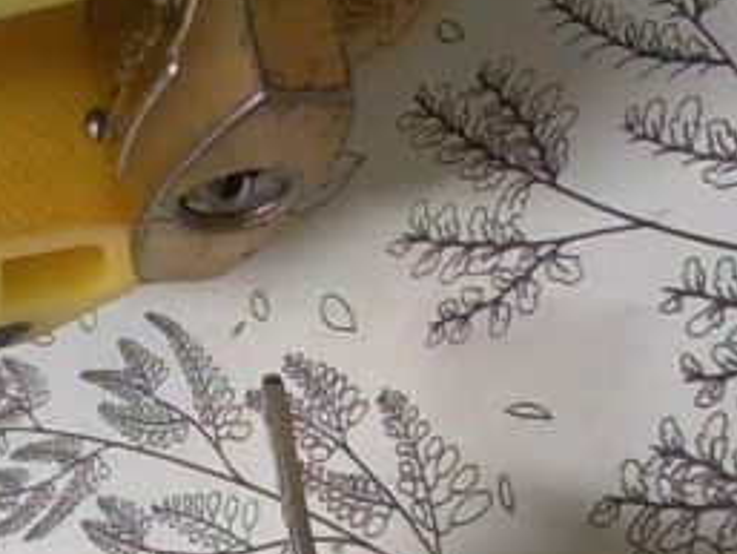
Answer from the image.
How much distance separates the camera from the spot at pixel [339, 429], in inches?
4.8 in

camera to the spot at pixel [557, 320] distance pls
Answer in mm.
111 mm

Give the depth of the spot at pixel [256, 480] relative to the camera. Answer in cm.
12.7 cm

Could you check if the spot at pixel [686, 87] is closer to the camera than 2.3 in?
No

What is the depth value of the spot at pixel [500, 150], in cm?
12.4 cm

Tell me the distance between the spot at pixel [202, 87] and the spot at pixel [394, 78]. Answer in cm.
4.4 cm

